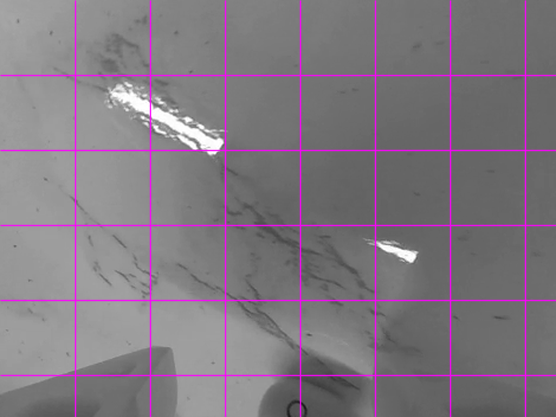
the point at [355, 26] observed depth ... 2.6 inches
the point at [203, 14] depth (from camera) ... 2.8 inches
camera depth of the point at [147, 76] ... 3.2 inches
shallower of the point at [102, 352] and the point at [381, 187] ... The point at [381, 187]
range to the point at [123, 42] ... 3.1 inches
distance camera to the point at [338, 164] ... 3.1 inches
